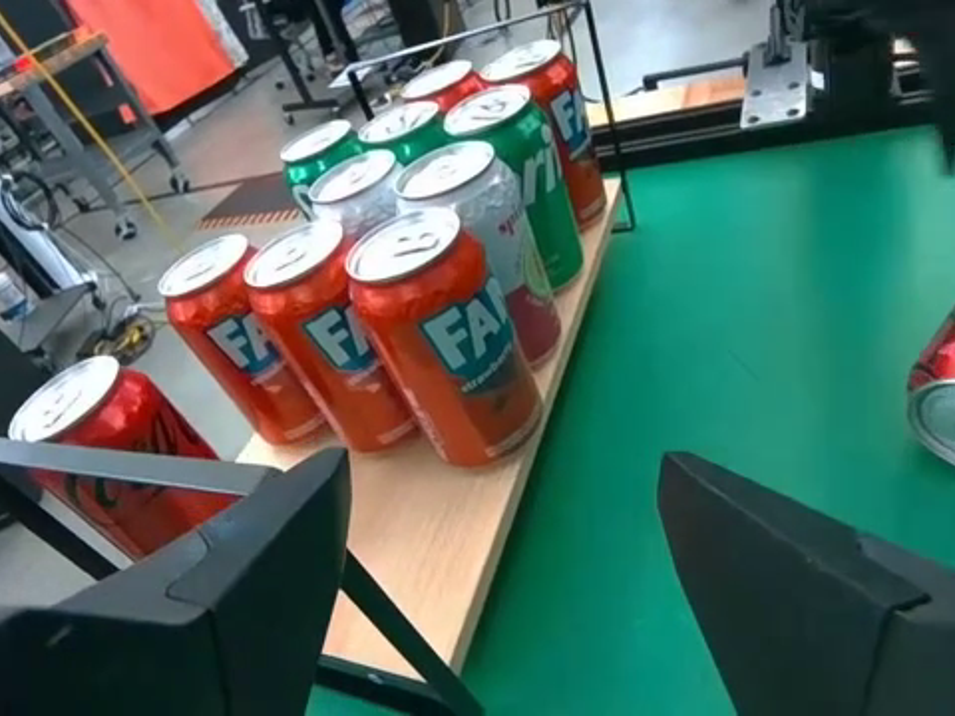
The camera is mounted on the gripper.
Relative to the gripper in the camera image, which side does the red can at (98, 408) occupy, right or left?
left
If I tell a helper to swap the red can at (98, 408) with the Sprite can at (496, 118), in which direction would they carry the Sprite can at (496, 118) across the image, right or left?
left
